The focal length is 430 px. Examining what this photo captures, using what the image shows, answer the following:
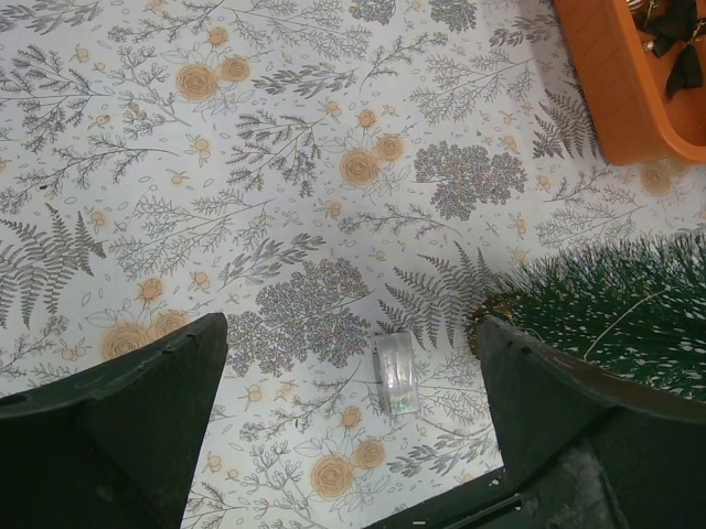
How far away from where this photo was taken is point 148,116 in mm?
413

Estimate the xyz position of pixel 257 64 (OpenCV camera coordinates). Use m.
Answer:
(-0.100, -0.211, 0.440)

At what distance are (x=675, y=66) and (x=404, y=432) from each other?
0.56 metres

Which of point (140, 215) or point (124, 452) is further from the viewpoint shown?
point (140, 215)

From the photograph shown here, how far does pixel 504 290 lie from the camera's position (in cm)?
45.8

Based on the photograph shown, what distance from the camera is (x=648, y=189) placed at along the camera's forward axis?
510 mm

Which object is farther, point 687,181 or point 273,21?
point 687,181

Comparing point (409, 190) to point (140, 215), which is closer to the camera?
point (140, 215)

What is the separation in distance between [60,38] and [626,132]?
22.56 inches

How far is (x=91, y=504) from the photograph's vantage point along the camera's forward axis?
7.4 cm

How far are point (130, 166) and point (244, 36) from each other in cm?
17.8

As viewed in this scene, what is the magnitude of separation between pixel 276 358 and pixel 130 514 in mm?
321

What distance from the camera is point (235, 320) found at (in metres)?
0.40

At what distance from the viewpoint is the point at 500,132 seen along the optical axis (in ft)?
1.58

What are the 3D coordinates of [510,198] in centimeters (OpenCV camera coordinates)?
(17.2, -7.7, 47.4)

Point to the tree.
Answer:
(623, 320)

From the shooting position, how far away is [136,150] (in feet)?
1.33

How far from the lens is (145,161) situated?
1.334 feet
